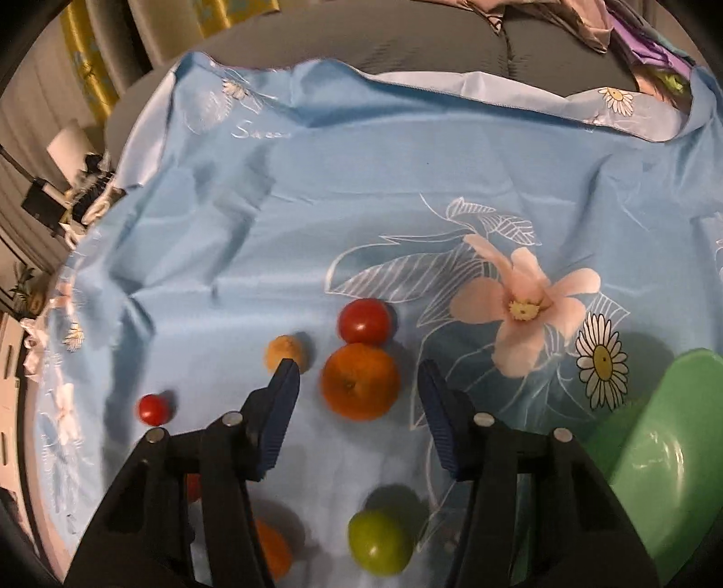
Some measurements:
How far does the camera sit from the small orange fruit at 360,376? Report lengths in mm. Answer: Approx. 130 millimetres
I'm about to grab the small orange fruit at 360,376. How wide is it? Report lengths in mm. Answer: Approx. 40 millimetres
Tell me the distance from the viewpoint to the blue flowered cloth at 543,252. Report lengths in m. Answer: Approx. 0.178 metres
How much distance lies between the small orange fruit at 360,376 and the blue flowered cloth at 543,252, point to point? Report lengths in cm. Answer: Approx. 16.4 centimetres
